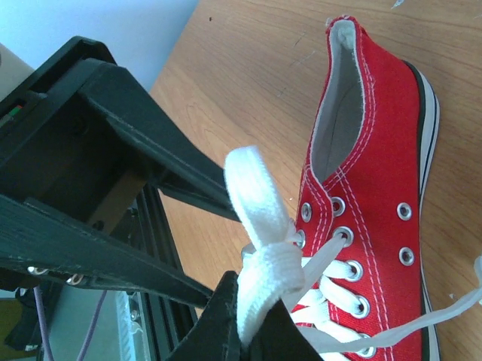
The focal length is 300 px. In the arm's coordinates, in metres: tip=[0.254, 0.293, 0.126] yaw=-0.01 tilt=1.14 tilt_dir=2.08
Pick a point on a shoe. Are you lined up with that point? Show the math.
Shoe: pixel (355, 229)
Going straight down, the gripper lands at: (348, 297)
Error right in the picture ≈ 0.010 m
Error up in the picture ≈ 0.030 m
Picture right, in the arm's axes = (cos(yaw), sin(yaw)) = (cos(-0.01), sin(-0.01)) = (1.000, -0.010)
Picture up, in the arm's axes = (-sin(yaw), cos(yaw)) = (0.010, 1.000)
Move = error right × picture right + error up × picture up = 0.010 × (1.000, -0.010) + 0.030 × (0.010, 1.000) = (0.010, 0.030) m
Target = tip + move = (0.254, 0.293) + (0.010, 0.030) = (0.264, 0.323) m
Distance to move = √(0.010² + 0.030²) = 0.032 m
Lined up (within 0.02 m)? 0.032 ≥ 0.02, so no
